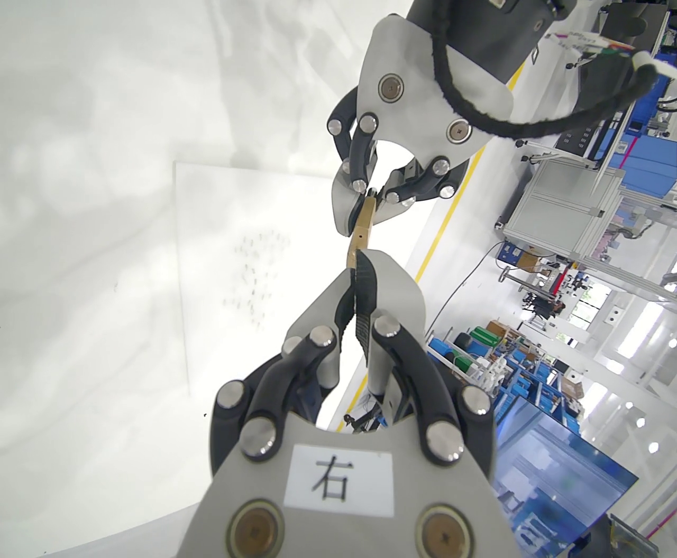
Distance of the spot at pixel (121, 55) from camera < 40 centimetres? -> Yep.
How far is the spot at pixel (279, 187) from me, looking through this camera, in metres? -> The camera is 0.271 metres from the spot at pixel (279, 187).
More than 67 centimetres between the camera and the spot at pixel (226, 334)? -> Nope.
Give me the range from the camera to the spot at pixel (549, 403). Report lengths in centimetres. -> Approximately 389.1 centimetres.
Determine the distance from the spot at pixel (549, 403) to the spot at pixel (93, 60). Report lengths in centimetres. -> Estimated: 567.7 centimetres.
